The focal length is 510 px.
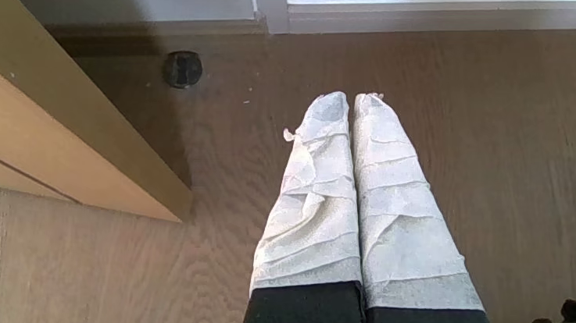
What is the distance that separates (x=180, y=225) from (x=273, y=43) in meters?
0.325

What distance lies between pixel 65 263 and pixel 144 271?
113 mm

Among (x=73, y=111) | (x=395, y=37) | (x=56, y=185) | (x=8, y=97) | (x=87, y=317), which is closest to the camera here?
(x=8, y=97)

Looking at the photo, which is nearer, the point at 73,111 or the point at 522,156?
the point at 73,111

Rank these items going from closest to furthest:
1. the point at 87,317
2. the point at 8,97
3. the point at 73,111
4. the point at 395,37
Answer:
1. the point at 8,97
2. the point at 73,111
3. the point at 87,317
4. the point at 395,37

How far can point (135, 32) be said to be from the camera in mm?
770

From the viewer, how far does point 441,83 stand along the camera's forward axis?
0.794 m

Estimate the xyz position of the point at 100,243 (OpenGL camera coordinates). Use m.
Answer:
(-0.266, -0.115, -0.731)

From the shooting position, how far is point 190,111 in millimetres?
794

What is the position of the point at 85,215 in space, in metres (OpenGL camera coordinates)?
(-0.292, -0.078, -0.743)

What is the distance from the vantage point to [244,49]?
2.651ft

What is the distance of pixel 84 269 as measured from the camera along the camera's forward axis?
719 mm

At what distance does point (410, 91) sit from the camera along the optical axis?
792 millimetres

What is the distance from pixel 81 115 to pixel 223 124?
1.361 ft

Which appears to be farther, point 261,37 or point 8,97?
point 261,37

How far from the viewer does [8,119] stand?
0.365 m

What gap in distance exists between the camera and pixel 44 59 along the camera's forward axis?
317 mm

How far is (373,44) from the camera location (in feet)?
2.685

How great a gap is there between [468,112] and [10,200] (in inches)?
27.46

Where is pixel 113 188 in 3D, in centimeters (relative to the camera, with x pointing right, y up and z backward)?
(-18.6, -2.8, -54.8)

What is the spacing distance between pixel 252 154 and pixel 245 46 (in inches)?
6.84

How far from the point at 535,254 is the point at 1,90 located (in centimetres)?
68.2

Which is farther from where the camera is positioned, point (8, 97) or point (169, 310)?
point (169, 310)
